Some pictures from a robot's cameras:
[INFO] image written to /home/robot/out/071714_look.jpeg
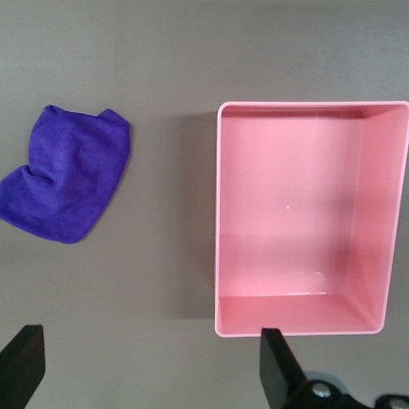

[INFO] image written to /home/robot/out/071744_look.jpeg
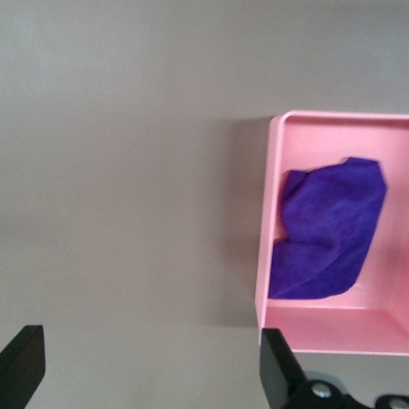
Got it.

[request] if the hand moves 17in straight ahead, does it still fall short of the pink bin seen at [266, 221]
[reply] No
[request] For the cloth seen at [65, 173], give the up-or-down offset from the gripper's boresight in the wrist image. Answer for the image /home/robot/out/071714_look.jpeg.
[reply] Up 2.2in
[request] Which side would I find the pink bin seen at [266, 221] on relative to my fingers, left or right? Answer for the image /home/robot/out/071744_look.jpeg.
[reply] Right
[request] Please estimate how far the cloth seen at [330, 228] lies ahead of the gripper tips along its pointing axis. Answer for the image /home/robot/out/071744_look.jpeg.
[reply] Approximately 14.2in
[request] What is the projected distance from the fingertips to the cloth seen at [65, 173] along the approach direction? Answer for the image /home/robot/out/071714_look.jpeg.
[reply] Approximately 14.9in
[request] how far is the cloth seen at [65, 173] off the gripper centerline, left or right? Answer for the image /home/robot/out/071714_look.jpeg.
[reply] Left 6.0in
